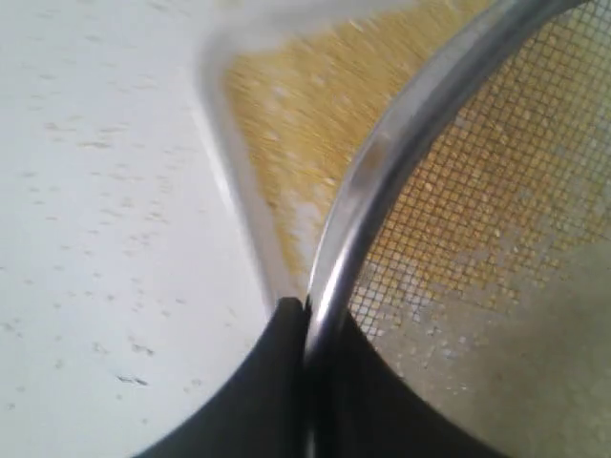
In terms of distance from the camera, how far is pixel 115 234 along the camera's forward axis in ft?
0.755

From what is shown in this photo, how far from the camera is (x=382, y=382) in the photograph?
0.259 feet

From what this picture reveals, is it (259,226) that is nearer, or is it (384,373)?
(384,373)

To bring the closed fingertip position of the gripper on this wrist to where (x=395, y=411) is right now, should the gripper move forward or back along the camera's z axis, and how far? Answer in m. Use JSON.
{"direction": "back", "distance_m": 0.050}

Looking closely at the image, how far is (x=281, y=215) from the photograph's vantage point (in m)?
0.237

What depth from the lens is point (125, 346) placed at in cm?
23.6

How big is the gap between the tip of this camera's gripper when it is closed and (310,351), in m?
0.030

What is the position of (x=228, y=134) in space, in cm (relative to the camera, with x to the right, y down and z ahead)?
(-3.7, -3.6, 22.7)

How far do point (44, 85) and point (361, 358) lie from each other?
20.3 centimetres

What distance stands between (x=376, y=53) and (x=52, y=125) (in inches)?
6.20

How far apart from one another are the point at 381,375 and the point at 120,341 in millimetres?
190

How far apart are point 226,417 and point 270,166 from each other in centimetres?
17.2

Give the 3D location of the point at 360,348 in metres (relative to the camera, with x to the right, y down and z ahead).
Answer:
(0.011, 0.027, 0.090)

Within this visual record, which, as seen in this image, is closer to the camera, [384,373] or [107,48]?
[384,373]

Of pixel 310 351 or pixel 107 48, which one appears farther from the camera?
pixel 107 48

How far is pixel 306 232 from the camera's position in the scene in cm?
24.0

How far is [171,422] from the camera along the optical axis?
0.795 ft

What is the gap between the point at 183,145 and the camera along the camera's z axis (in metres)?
0.229

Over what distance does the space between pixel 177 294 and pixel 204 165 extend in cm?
6.6

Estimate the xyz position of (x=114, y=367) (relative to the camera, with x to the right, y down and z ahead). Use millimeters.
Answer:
(-95, 80, 236)

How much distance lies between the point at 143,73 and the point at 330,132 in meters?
0.093

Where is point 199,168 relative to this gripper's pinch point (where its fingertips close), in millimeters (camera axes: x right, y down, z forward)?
(-53, -51, 111)

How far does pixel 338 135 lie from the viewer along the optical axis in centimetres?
23.5

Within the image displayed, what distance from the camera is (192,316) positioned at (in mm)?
239

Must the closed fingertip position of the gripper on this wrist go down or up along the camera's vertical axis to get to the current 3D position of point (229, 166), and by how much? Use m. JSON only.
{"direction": "up", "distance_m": 0.052}
